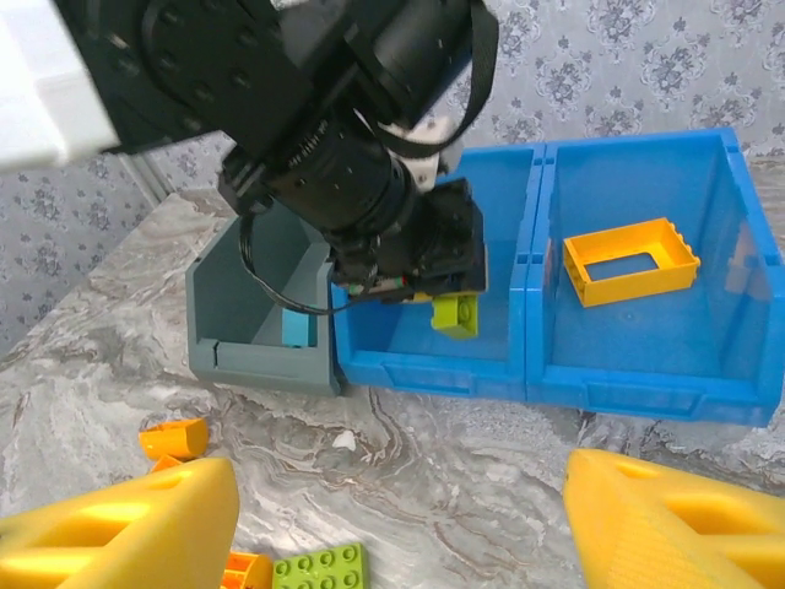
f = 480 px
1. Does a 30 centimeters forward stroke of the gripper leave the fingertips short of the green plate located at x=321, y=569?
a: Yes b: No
b
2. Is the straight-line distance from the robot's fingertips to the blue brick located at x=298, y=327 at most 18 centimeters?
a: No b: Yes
a
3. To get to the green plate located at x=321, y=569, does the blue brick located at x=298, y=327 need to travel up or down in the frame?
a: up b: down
b
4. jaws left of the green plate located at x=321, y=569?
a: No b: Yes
a
